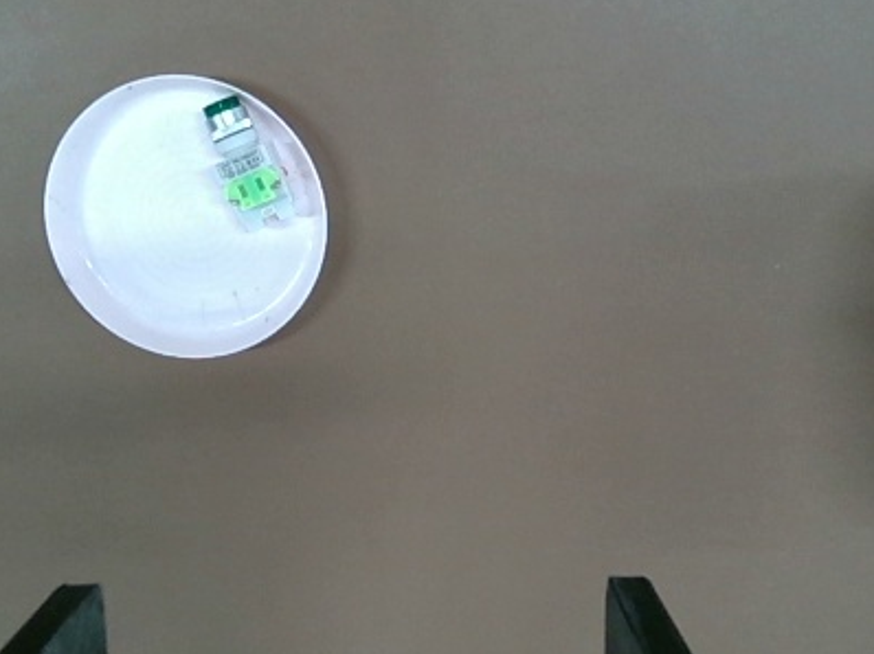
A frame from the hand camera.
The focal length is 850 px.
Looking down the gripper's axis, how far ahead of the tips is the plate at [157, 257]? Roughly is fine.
0.41m

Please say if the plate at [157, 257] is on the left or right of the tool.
left

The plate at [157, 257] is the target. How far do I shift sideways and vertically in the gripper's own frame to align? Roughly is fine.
0.16m to the left, then 0.04m up

